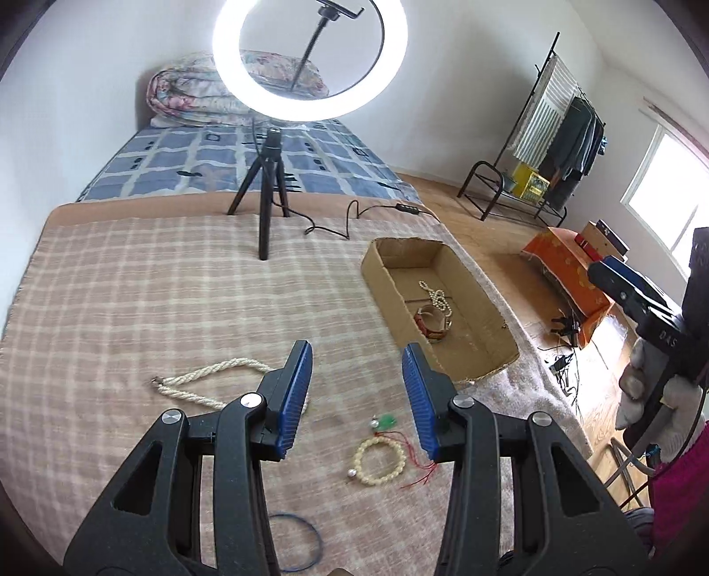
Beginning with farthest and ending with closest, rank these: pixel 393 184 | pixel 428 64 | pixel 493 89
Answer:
pixel 493 89 → pixel 428 64 → pixel 393 184

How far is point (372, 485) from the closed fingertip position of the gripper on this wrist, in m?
0.21

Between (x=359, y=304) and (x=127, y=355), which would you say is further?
(x=359, y=304)

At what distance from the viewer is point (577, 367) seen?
3.300 ft

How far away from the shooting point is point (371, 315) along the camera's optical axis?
1.329ft

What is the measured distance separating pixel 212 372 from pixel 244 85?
359 millimetres

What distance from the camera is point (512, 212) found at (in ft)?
7.67

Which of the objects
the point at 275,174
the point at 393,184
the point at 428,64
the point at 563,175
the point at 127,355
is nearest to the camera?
the point at 127,355

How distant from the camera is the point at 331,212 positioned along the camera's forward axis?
581mm

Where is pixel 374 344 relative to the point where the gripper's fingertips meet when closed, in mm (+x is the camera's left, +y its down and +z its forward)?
(-26, 53, 238)

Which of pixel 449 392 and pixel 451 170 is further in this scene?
pixel 451 170

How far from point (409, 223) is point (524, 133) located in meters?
1.67

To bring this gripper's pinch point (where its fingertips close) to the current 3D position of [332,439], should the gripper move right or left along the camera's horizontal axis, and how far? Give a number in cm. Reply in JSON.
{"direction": "left", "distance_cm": 2.5}

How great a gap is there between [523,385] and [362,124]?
5.596ft

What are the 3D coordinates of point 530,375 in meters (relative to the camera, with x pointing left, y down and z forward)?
(-0.322, 0.178, 0.408)

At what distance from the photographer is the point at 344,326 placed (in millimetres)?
375

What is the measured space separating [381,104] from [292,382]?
6.043 ft

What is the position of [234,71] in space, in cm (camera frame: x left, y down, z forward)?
(15.4, -26.6, 24.6)

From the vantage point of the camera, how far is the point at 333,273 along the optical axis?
44.6 centimetres

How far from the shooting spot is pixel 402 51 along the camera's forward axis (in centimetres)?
28.2

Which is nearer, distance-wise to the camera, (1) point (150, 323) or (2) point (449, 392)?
(2) point (449, 392)

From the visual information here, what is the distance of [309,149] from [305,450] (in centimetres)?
93.4

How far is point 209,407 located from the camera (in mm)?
237

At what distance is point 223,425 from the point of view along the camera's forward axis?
0.207 ft

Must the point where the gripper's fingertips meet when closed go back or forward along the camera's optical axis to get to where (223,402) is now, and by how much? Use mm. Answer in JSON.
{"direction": "forward", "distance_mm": 116}

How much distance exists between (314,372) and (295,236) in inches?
10.29

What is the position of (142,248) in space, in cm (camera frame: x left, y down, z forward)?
(34.5, -5.0, 34.3)
